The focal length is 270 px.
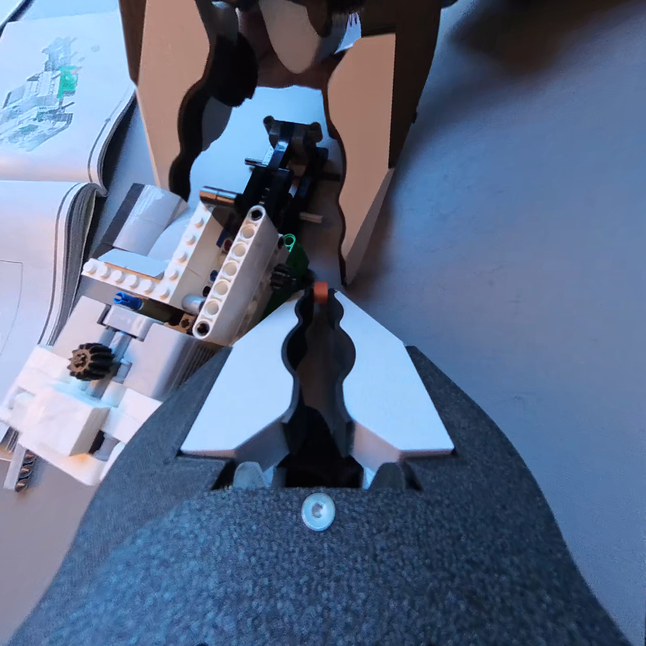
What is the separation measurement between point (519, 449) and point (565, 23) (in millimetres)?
276

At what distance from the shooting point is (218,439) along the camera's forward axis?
66mm

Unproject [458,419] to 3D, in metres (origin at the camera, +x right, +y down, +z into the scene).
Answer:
(0.035, 0.025, 0.071)

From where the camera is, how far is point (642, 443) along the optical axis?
0.127 m

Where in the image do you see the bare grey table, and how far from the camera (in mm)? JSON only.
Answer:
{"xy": [524, 244], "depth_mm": 154}

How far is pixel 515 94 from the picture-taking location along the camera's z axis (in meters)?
0.176

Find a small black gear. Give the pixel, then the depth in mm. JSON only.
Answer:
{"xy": [281, 276], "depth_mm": 114}

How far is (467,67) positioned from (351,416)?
0.247 m

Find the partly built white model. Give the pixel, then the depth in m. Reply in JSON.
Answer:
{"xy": [195, 265], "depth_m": 0.111}

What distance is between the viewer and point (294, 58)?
0.117 meters

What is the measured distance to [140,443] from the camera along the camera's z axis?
0.213 ft

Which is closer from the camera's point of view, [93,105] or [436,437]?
[436,437]

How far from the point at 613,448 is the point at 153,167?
0.256 meters

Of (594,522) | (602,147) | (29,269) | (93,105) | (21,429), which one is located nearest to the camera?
(21,429)

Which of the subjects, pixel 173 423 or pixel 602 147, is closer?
pixel 173 423

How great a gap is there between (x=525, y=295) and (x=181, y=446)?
17.3cm

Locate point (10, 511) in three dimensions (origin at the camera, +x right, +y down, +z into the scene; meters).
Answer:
(-0.187, 0.113, 0.162)

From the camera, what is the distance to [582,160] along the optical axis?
16.0 cm

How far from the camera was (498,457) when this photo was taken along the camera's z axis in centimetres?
6.3

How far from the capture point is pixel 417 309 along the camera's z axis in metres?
0.155
